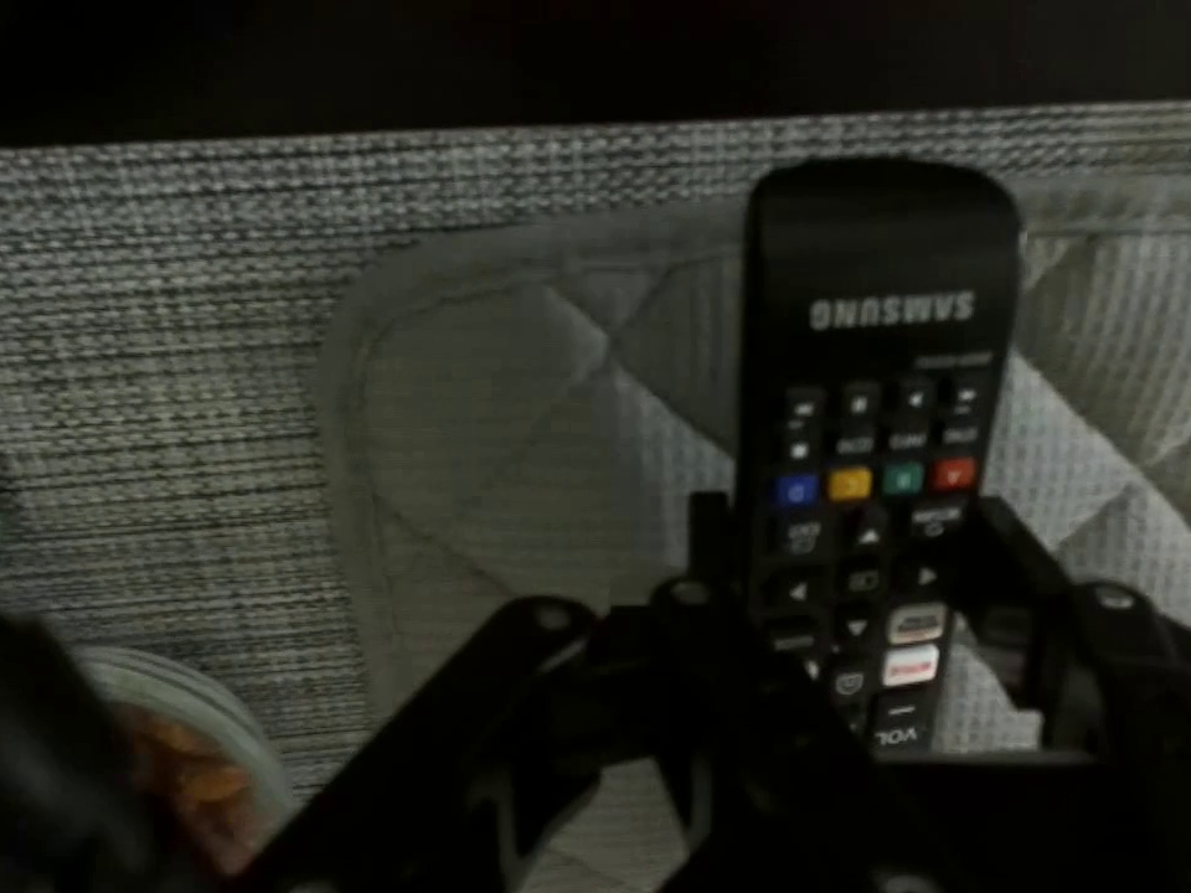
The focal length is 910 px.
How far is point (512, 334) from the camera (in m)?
0.167
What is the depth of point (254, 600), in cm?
19.3
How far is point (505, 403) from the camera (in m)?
0.172
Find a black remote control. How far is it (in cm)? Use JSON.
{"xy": [882, 237], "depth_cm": 12.8}
